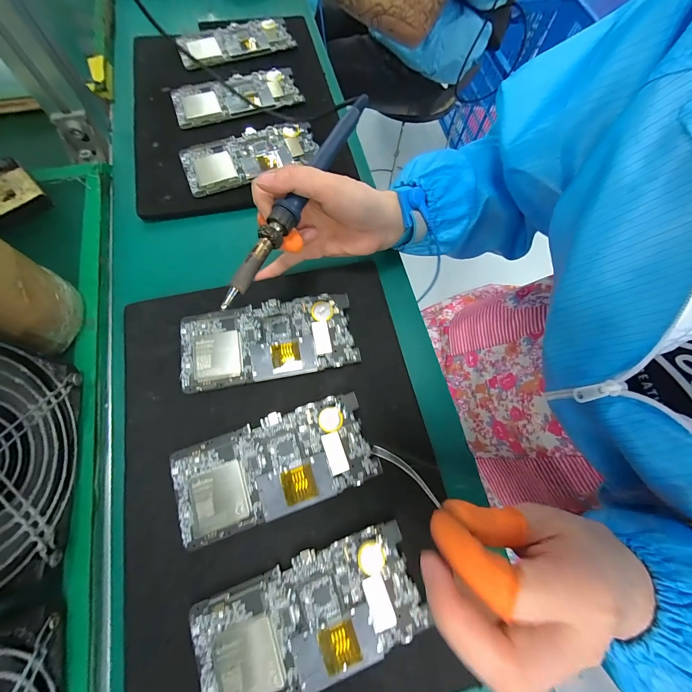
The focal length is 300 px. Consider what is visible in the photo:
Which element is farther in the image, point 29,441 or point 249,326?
point 249,326

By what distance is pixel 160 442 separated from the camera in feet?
0.80

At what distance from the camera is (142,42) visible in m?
0.42

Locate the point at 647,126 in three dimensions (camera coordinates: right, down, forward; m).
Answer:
(0.179, -0.131, 0.178)

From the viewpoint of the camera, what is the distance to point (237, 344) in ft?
0.90

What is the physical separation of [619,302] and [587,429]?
10.3 centimetres

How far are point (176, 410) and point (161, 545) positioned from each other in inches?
3.90

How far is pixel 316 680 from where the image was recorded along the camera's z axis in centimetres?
19.5

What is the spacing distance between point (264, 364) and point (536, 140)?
0.29 m

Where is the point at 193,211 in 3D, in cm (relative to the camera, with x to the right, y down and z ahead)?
(-16.6, -14.7, 32.7)

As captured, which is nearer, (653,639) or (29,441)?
(653,639)

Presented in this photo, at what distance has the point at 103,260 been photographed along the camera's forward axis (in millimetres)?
296

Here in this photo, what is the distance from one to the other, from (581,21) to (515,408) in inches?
66.64

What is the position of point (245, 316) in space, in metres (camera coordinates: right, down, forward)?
(-0.094, -0.027, 0.281)

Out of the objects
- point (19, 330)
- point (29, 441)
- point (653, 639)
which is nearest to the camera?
point (653, 639)

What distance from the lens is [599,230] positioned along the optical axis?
0.21 m

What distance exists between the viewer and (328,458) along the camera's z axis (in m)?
0.24

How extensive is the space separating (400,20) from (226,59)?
0.37m

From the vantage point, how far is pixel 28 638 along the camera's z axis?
175 mm

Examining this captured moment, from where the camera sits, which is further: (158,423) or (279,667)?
(158,423)

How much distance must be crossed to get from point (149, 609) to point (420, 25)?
2.995 ft

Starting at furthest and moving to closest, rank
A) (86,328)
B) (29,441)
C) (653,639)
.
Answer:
(86,328)
(29,441)
(653,639)

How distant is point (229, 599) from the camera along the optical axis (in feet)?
0.69
